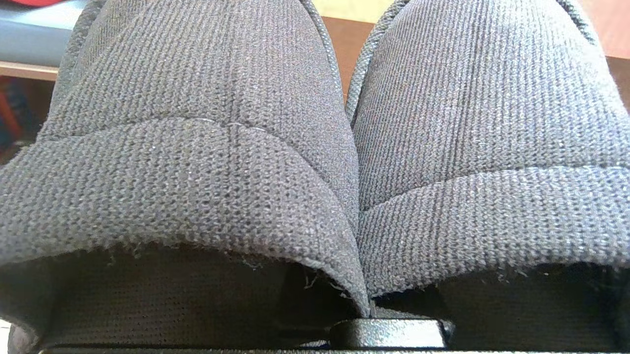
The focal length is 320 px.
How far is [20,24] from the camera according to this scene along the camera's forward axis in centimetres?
59.6
